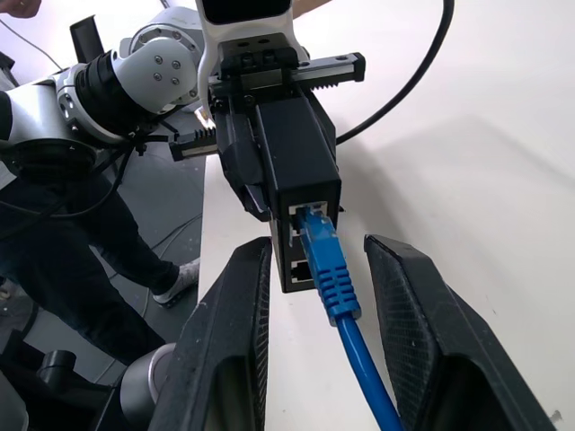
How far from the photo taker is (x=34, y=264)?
0.722m

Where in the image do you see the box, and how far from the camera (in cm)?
[295,170], 10.6 cm

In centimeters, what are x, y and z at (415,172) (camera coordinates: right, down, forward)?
(9.2, -3.0, 24.7)

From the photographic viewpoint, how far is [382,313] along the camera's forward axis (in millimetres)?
87

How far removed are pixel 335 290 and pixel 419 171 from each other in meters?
0.182

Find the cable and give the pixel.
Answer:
(331, 270)

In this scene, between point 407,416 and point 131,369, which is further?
point 131,369

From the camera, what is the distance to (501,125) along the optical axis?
9.67 inches

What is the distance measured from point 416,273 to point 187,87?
216mm

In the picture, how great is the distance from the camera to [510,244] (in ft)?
0.614

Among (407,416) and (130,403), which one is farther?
(130,403)

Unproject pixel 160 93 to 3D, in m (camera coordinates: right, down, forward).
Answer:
(-0.085, -0.084, 0.244)

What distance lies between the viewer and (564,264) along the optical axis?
17.0cm

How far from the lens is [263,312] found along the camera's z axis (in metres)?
0.073

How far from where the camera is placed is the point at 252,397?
61 millimetres

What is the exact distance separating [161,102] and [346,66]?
5.75 inches

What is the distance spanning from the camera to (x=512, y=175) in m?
0.216

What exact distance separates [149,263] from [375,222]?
98.8 centimetres

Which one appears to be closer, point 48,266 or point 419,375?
point 419,375
